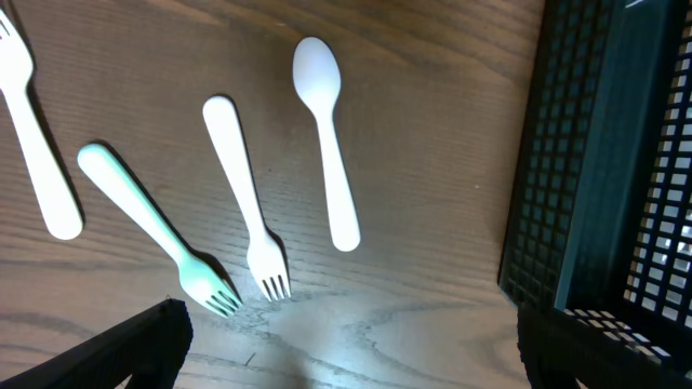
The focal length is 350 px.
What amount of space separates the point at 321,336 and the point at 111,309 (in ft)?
0.535

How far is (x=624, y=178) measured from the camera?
292mm

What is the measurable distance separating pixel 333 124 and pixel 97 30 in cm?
17.3

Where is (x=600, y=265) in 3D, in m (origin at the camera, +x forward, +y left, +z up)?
(0.300, -0.217, -0.060)

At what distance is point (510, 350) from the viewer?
0.310m

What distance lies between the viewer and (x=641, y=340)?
0.835ft

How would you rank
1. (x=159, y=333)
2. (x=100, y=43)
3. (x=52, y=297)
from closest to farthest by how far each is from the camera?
(x=159, y=333), (x=100, y=43), (x=52, y=297)

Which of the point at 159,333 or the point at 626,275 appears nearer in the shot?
the point at 159,333

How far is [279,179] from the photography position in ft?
0.874

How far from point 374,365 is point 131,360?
0.258 m

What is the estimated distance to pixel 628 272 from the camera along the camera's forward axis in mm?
293

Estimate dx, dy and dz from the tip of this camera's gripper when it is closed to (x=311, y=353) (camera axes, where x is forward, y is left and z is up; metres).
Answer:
(0.194, 0.030, -0.097)

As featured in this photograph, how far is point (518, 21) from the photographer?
0.270 meters

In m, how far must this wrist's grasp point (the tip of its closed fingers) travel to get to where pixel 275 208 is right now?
0.184

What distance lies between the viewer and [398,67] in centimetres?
26.4

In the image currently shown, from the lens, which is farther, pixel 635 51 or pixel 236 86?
pixel 635 51

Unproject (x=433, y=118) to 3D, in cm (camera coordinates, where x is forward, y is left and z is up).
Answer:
(27.3, -6.5, 6.0)

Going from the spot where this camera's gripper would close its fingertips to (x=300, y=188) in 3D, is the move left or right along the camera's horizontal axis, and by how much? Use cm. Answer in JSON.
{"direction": "left", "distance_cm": 3.7}

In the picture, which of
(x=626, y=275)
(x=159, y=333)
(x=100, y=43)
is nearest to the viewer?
(x=159, y=333)

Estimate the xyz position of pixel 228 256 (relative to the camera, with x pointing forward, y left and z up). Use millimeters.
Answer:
(270, 93, -47)

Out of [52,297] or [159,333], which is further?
[52,297]

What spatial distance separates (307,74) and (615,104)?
249mm

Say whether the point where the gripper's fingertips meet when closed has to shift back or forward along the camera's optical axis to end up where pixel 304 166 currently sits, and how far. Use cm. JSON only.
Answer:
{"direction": "forward", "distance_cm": 17.2}

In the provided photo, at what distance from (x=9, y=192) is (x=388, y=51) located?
0.953 ft

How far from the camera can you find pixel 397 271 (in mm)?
288

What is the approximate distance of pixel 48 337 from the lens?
26.4 cm

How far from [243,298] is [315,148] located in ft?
0.429
